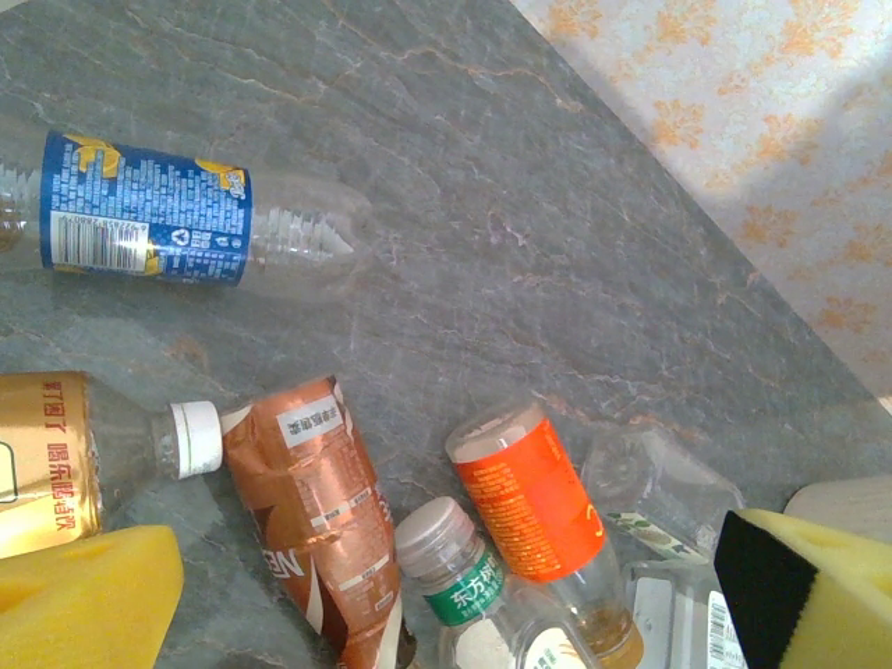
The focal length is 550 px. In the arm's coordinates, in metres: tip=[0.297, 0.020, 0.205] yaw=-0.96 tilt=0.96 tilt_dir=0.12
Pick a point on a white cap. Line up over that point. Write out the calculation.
White cap: at (200, 439)
Going straight down, the gripper lands at: (214, 539)
Gap right in the image ~ -0.019 m
Gap up in the image ~ 0.037 m
Image right, in the arm's axes = (cos(yaw), sin(yaw)) = (cos(-0.96), sin(-0.96)) = (0.574, -0.819)
Image up, in the arm's axes = (-sin(yaw), cos(yaw)) = (0.819, 0.574)
Move = gap right * image right + gap up * image up = -0.019 * (0.574, -0.819) + 0.037 * (0.819, 0.574) = (0.019, 0.037) m
Target = tip + move = (0.297, 0.020) + (0.019, 0.037) = (0.316, 0.057) m
Length of the move = sqrt(0.019**2 + 0.037**2) = 0.042 m
Lined up before the move (within 0.02 m)? 0.042 >= 0.02, so no
